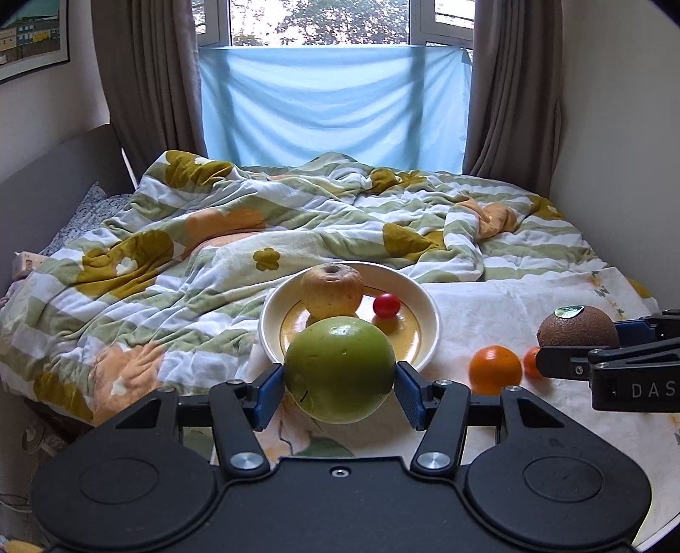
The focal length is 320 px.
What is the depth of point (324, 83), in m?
1.205
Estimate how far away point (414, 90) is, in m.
1.222
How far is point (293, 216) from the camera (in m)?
0.899
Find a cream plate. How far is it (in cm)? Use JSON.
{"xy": [378, 277], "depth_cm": 40.1}
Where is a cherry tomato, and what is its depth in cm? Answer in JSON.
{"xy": [386, 306], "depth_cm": 35.8}
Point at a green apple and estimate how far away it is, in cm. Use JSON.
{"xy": [338, 365], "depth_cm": 11.8}
